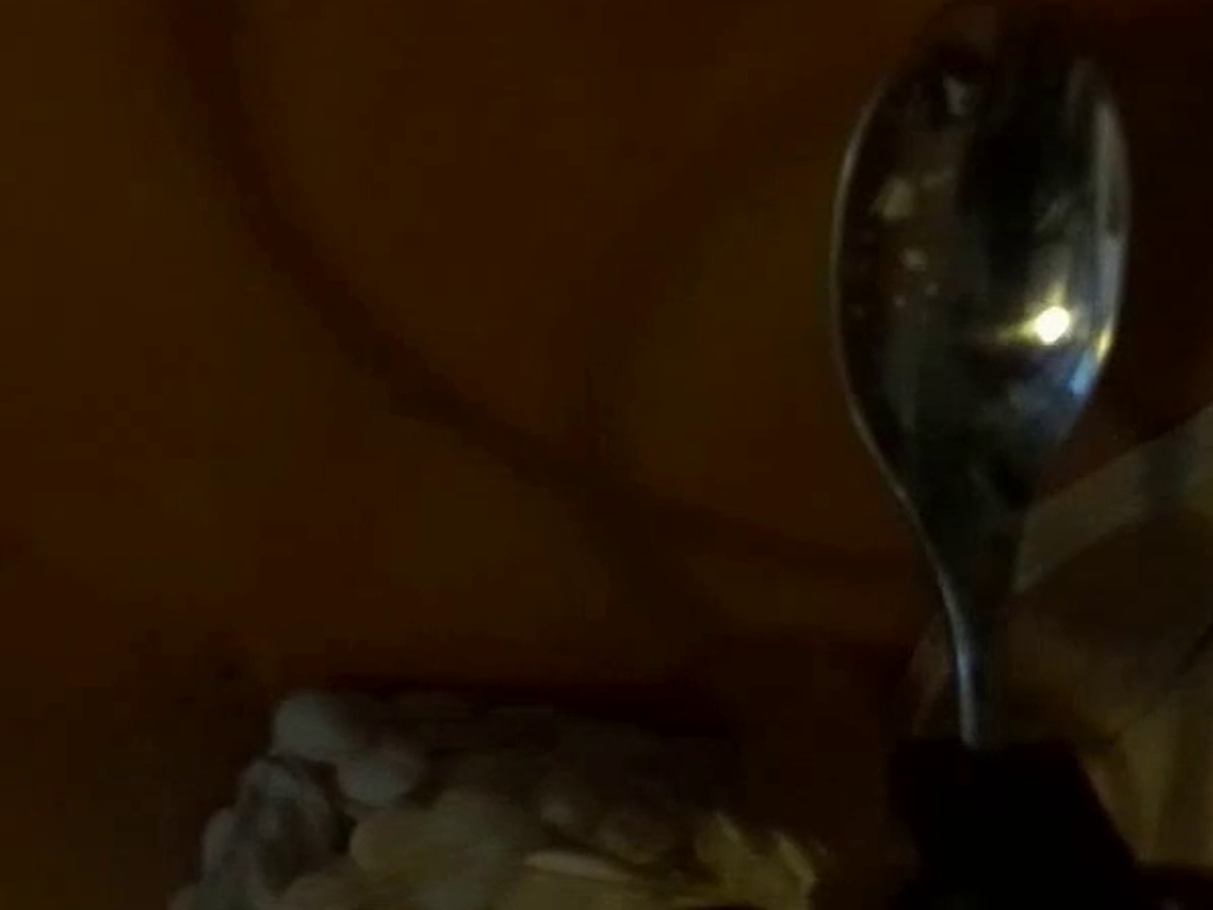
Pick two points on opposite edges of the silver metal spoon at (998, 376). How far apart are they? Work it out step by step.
Real size: about 2.8 cm
Edge pixels: (842, 376), (1102, 376)
Size in pixels = 1102 - 842 = 260 px
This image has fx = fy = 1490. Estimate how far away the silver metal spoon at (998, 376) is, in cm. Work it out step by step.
Distance from the camera = focal length * real size / size in pixels = 1490 * 2.8 / 260 = 16.0 cm
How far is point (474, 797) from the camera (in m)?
0.226
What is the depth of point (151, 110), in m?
0.167
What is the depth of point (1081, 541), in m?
0.271
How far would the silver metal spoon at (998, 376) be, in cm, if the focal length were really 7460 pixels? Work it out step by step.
Distance from the camera = focal length * real size / size in pixels = 7460 * 2.8 / 260 = 80.3 cm
